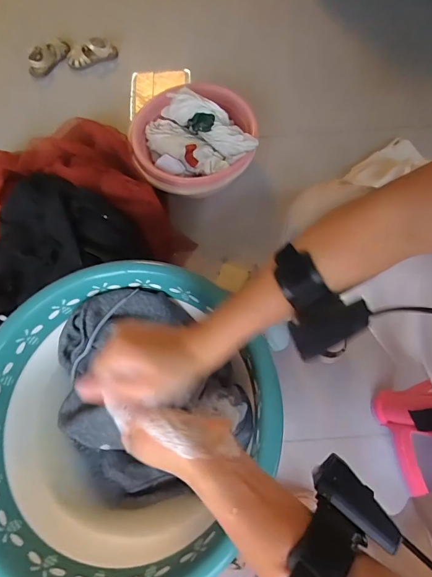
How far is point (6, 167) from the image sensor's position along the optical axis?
3.008 ft

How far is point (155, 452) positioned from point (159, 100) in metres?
0.902

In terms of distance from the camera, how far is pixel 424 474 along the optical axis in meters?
0.614

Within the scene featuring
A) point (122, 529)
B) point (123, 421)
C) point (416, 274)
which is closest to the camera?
point (123, 421)

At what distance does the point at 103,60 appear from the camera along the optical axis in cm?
117.2

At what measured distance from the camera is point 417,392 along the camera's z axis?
68.8 cm

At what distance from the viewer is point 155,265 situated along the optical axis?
0.481m

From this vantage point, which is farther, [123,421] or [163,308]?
[163,308]

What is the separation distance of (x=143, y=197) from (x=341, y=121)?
2.327ft

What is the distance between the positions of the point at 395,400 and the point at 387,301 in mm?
447

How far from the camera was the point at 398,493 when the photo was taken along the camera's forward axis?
696mm

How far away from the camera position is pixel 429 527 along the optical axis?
347 mm

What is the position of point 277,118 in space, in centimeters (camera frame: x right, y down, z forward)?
(17.8, -49.2, 101.7)

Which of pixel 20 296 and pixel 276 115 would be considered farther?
pixel 276 115

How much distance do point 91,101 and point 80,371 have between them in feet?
3.788

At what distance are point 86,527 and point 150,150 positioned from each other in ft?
2.646

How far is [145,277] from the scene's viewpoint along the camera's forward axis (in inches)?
19.23

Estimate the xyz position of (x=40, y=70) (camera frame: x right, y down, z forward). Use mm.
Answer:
(-548, -683, 1132)

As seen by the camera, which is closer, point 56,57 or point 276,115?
point 276,115

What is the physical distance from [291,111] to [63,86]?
31.75 inches

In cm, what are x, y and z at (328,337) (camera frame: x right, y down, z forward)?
(9.9, 4.2, 31.2)

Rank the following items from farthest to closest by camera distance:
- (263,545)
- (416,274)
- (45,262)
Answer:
(45,262) → (416,274) → (263,545)

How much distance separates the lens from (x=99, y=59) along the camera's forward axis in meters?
1.152
